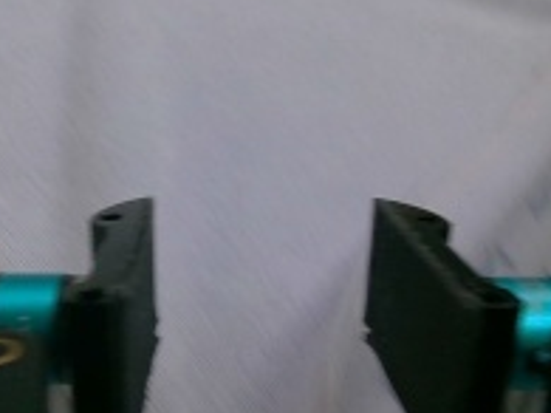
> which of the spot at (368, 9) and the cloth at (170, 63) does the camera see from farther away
the spot at (368, 9)
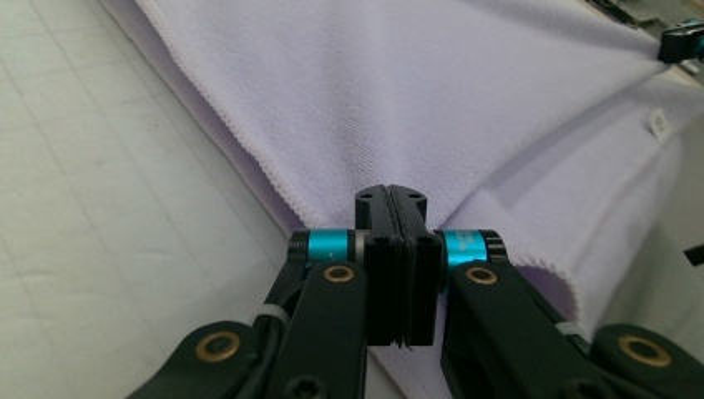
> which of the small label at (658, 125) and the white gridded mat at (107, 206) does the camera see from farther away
the small label
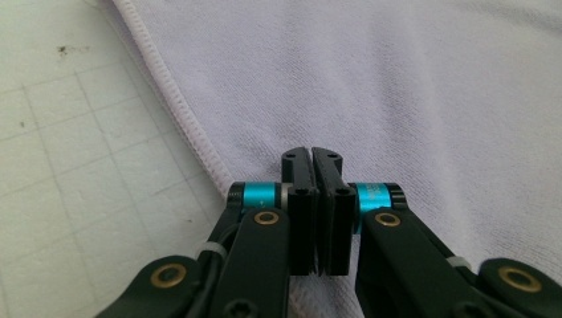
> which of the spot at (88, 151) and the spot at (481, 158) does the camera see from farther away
the spot at (481, 158)
